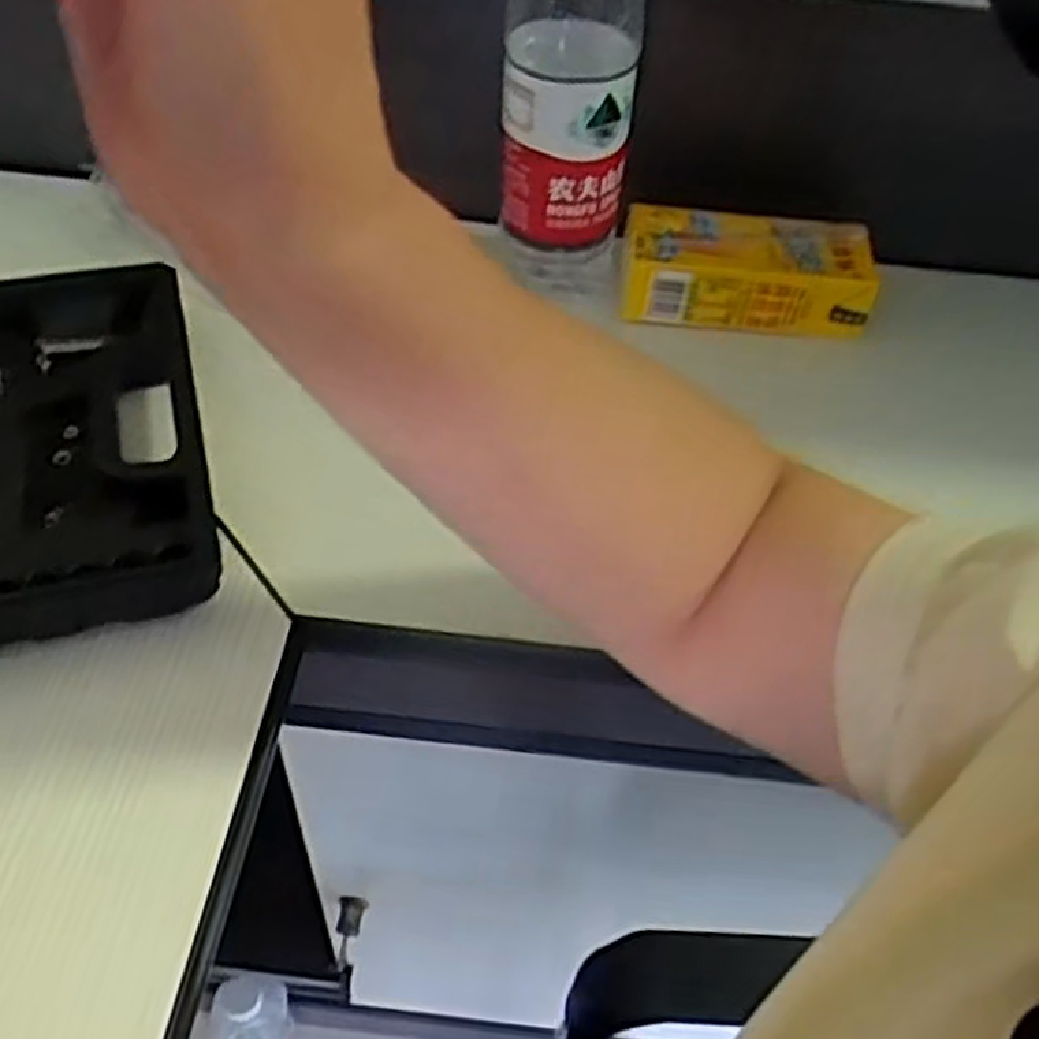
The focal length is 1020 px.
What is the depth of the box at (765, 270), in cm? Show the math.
Opposite edges: (622, 262), (880, 285)
Physical size ~ 13.9 cm
Apparent size = sqrt((880 - 622)**2 + (285 - 262)**2) = 259 px
Depth = focal length * physical size / apparent size = 1020 * 13.9 / 259 = 54.7 cm
